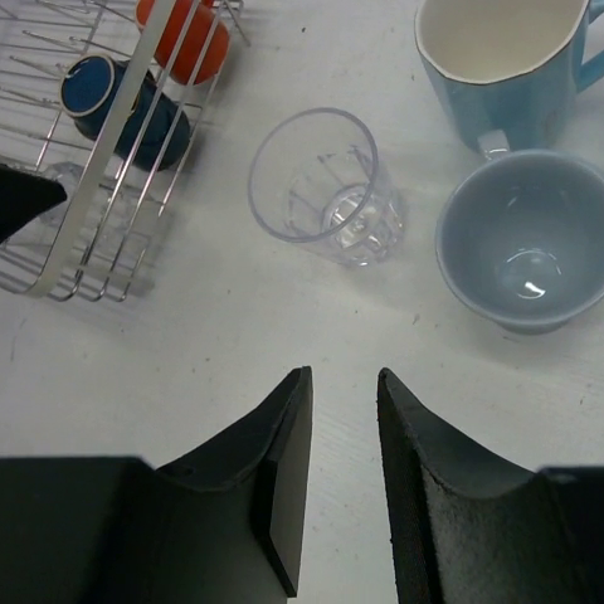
**If this photo were flipped upside down, would the grey-blue cup appear above the light blue mug?**
yes

**If the photo were mistakenly rotated 180 degrees and then flipped left-to-right, which side of centre would the light blue mug be on, left or right?**
right

